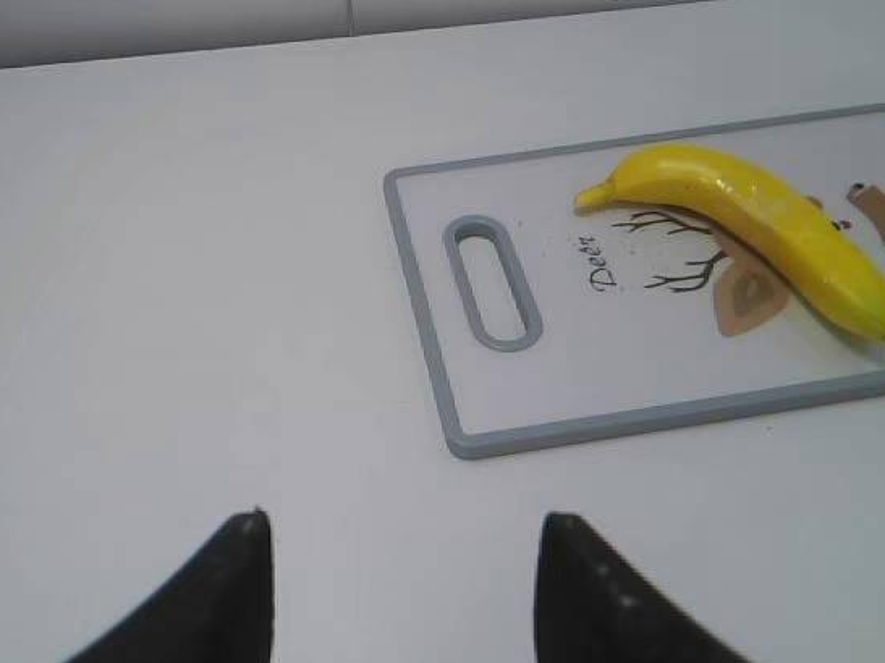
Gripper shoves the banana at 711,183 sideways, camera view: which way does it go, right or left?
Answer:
right
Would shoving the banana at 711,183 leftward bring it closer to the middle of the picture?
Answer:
yes
